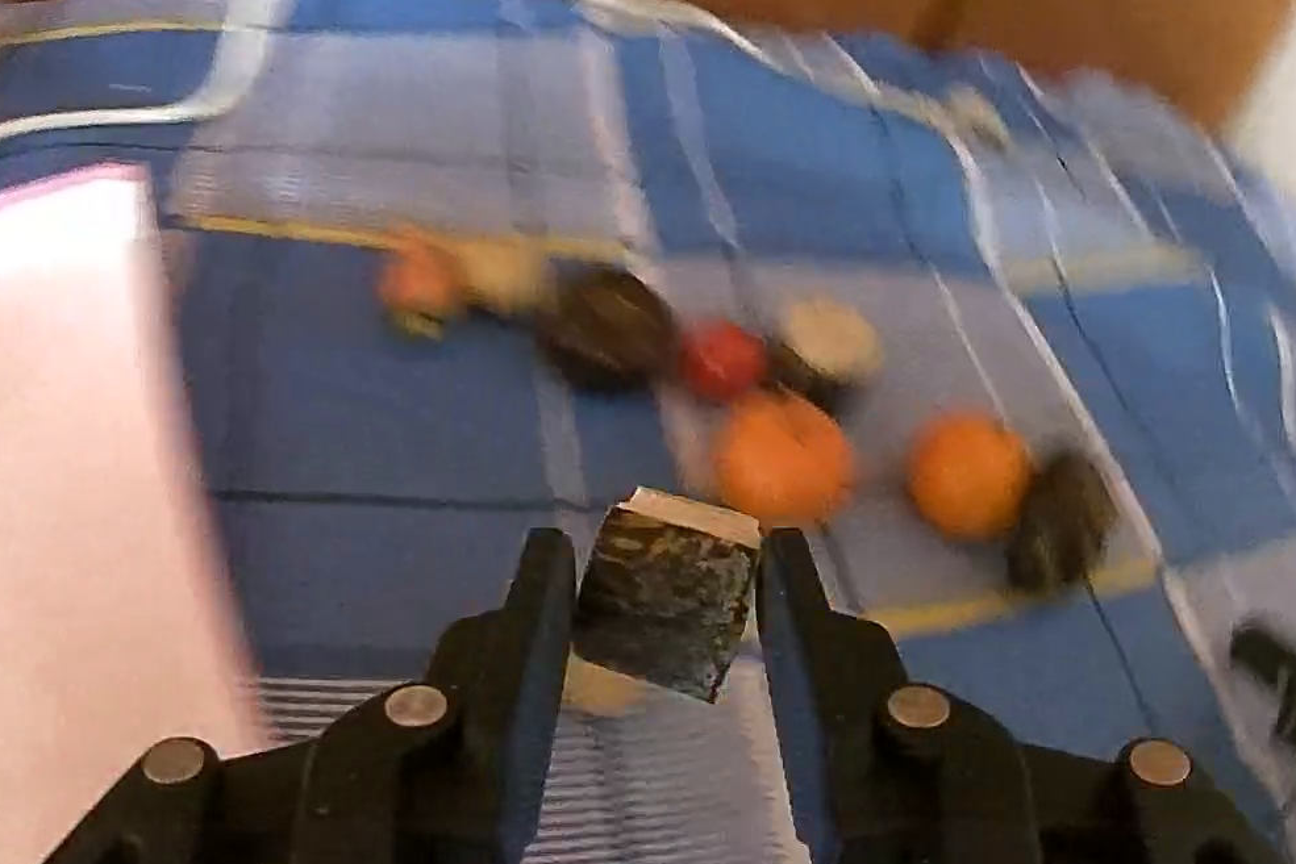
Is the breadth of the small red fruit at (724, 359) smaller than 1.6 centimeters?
nope

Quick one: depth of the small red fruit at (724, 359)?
24.5 centimeters

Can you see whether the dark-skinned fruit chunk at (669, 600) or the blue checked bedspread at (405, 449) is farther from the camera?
the blue checked bedspread

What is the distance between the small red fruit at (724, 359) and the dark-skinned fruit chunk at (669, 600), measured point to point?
13.2 centimeters

